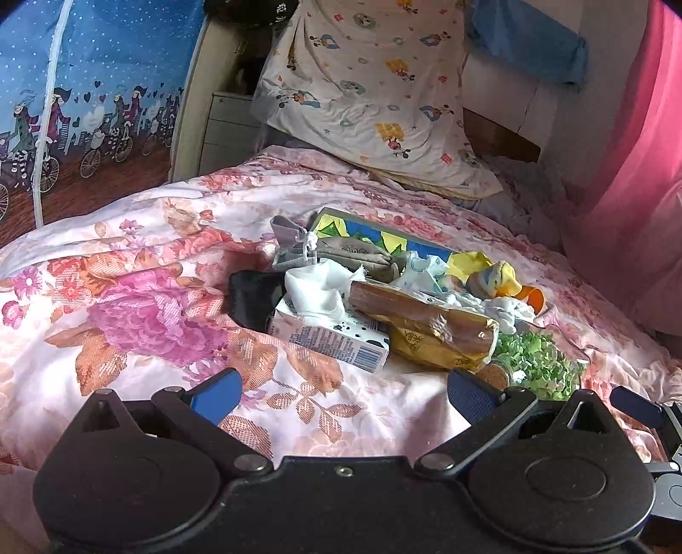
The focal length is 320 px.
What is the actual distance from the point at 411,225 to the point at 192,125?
4.019 ft

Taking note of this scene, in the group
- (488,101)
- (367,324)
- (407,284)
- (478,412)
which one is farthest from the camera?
(488,101)

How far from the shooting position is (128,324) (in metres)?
0.225

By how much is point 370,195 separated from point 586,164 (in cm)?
134.6

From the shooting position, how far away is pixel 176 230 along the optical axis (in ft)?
1.278

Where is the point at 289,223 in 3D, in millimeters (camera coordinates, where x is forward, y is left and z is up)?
(339, 61, 79)

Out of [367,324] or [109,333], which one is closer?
[109,333]

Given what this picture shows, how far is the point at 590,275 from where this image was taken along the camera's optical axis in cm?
107.1

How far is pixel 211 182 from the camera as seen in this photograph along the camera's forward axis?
590 mm

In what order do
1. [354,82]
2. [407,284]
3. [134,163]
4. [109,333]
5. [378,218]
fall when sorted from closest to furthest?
[109,333] < [407,284] < [378,218] < [134,163] < [354,82]

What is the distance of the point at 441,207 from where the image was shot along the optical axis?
3.774 ft

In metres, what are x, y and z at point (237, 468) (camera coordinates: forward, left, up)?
(0.057, 0.023, -0.036)

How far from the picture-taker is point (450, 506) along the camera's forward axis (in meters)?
0.047

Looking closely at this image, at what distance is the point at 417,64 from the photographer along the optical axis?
1.300 meters

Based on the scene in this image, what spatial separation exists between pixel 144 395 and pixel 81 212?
91.6 cm

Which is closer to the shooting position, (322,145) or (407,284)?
(407,284)

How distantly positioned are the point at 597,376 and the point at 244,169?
982 mm

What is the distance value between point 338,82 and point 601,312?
141.6 cm

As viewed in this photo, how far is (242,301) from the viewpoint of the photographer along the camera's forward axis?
306 millimetres

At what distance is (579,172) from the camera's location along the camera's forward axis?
133.4 cm

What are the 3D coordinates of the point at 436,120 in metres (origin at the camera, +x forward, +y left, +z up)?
(1.240, -0.407, 0.782)

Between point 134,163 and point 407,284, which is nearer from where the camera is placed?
point 407,284

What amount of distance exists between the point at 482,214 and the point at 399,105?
2.021 feet
